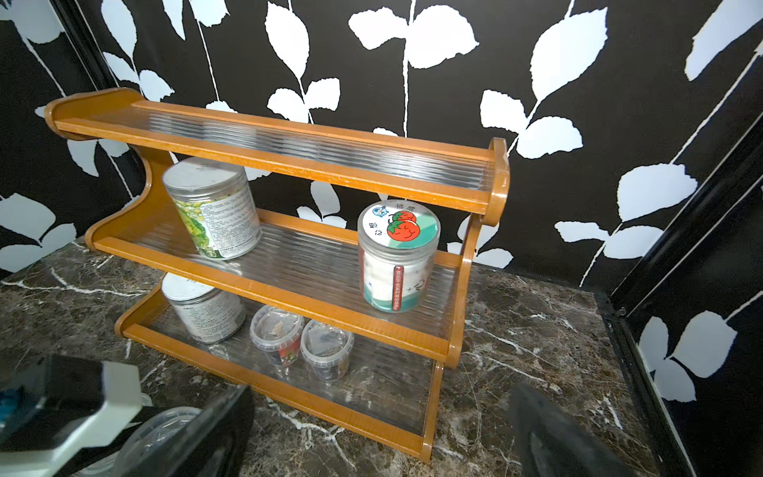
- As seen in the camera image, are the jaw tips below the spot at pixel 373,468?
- no
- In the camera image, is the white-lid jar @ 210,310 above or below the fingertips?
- above
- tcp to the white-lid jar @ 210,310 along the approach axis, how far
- 23 centimeters
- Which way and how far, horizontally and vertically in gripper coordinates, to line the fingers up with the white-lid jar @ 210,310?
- 24 centimeters to the left, 15 centimeters down
